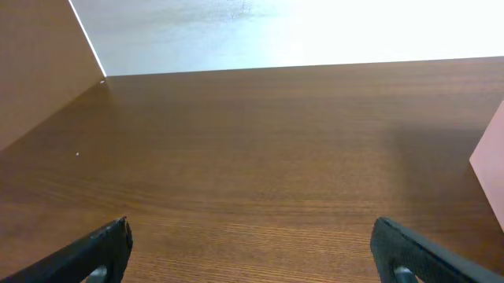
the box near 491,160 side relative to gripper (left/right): Right
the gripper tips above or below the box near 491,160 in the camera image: Below
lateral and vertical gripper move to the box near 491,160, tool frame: Right by 24.6 cm, down by 5.9 cm
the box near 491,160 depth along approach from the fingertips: 15.5 cm
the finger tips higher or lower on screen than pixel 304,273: Higher
